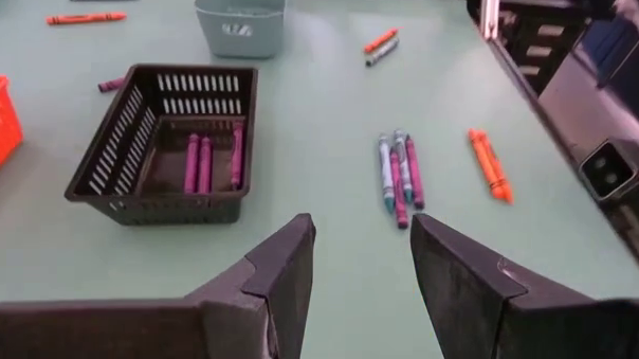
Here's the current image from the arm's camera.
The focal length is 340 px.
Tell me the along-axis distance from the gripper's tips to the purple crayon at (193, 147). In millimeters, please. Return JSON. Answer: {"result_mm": 204}
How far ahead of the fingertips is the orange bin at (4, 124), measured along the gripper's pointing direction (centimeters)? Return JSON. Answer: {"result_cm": 17.9}
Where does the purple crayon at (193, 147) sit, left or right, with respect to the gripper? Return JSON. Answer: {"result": "left"}
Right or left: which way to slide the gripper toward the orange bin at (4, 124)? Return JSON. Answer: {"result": "left"}
